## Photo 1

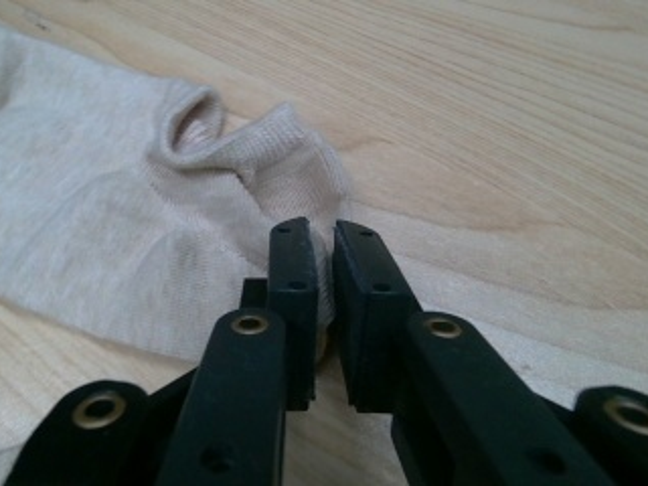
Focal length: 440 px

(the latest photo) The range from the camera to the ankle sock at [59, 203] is 10 centimetres.
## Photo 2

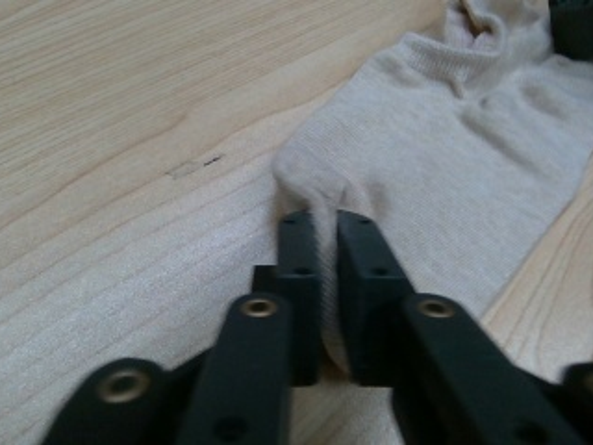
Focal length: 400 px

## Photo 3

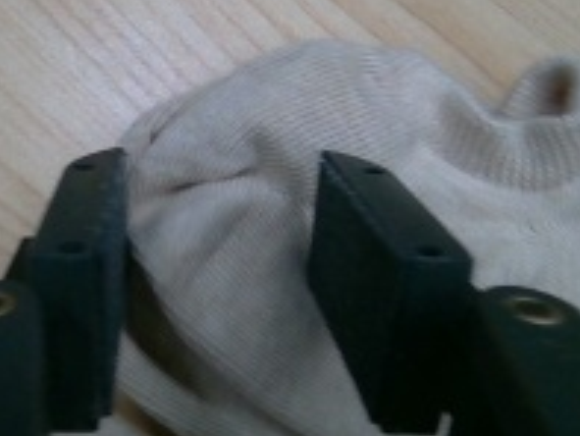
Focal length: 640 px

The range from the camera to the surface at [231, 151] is 10 centimetres.
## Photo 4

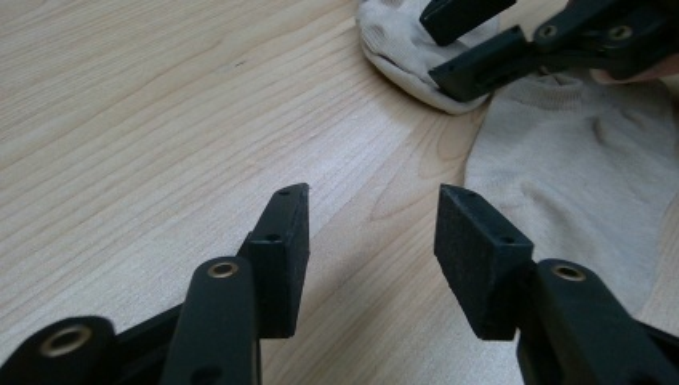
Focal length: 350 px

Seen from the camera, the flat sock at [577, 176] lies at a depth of 16 centimetres.
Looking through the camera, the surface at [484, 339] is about 8 centimetres away.
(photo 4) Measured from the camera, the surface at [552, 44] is 13 centimetres away.
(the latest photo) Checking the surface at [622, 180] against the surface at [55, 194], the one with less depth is the surface at [55, 194].
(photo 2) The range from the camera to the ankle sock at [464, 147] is 13 centimetres.
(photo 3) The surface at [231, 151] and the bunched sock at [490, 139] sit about 4 centimetres from each other.
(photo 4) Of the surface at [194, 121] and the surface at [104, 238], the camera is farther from the surface at [194, 121].
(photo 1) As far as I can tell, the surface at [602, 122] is 15 centimetres from the camera.
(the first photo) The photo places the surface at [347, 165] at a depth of 13 centimetres.
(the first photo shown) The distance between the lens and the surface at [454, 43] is 16 centimetres.
